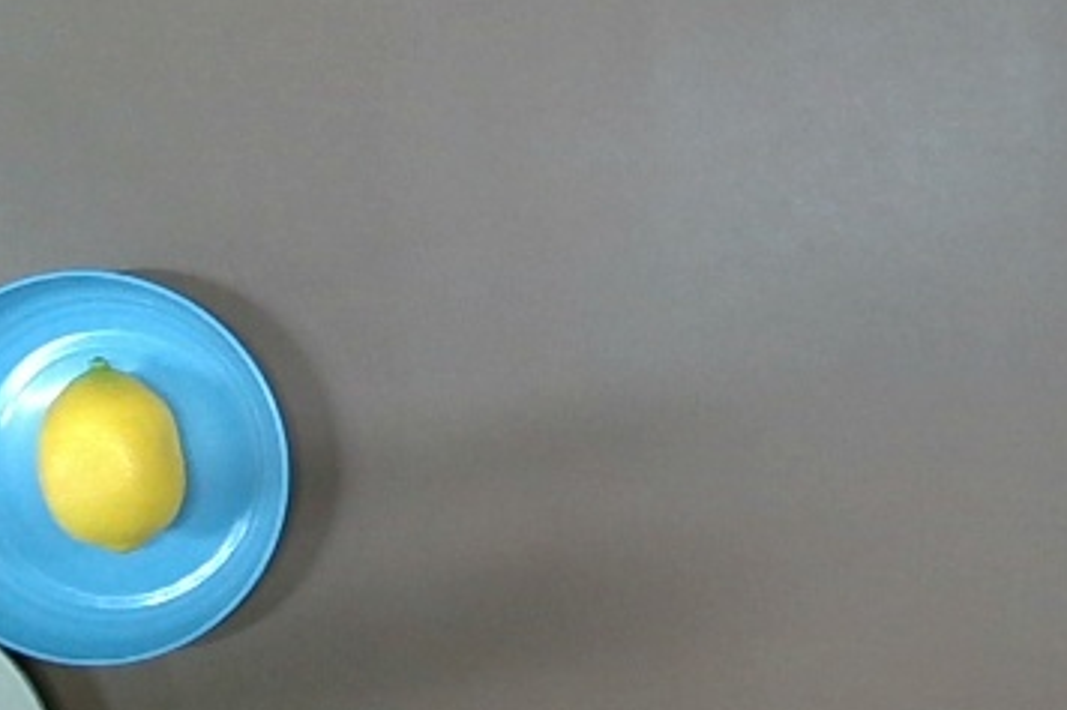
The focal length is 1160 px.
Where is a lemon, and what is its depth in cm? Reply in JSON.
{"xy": [115, 459], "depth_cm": 53.1}
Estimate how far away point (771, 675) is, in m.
0.607
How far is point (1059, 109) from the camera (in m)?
0.591
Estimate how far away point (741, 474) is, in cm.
60.0
